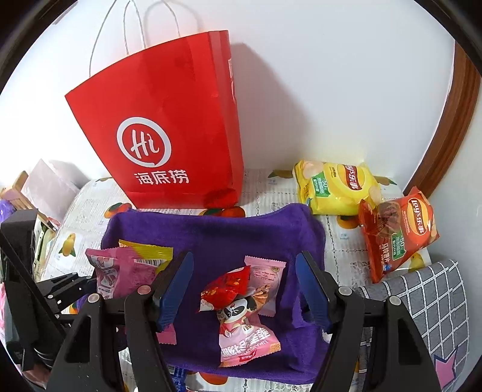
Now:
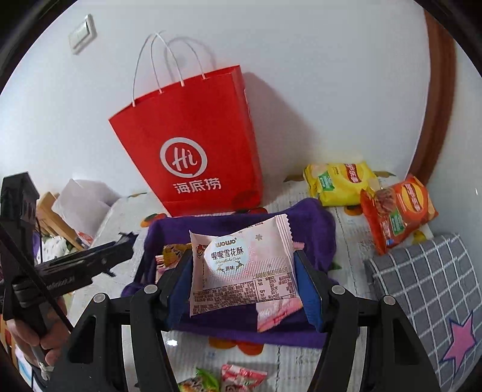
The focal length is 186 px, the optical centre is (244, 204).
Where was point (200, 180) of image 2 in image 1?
[164, 171]
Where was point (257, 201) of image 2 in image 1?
[233, 200]
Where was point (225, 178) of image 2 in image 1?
[193, 170]
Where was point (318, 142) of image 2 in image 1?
[315, 135]
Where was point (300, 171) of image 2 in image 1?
[289, 166]
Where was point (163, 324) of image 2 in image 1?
on the gripper
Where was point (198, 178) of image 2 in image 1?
[161, 168]
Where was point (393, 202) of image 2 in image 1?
[397, 220]
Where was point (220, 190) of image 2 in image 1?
[187, 184]
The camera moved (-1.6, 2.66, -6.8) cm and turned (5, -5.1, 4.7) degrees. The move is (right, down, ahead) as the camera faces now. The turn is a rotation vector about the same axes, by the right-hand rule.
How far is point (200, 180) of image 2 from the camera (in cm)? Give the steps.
Match in image 1: (164, 171)
Lens distortion: too large to triangulate
Depth by eye: about 32.8 cm
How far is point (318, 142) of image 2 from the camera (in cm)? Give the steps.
Match in image 1: (315, 135)
Lens distortion: too large to triangulate
Depth by eye: about 38.0 cm
